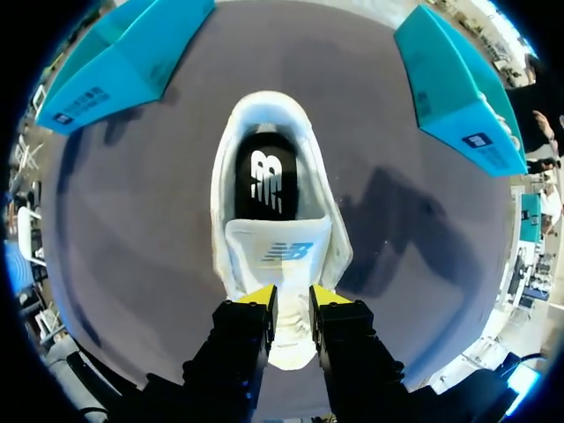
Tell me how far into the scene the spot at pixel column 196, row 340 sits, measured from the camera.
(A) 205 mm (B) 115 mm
A
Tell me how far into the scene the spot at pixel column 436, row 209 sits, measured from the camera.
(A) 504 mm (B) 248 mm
B
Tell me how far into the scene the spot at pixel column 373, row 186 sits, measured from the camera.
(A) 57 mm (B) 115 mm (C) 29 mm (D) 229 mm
D
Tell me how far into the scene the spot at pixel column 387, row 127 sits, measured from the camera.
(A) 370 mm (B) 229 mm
B
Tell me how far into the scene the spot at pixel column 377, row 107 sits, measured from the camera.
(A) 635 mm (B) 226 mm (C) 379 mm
B
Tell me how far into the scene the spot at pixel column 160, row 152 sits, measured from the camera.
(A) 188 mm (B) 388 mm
A
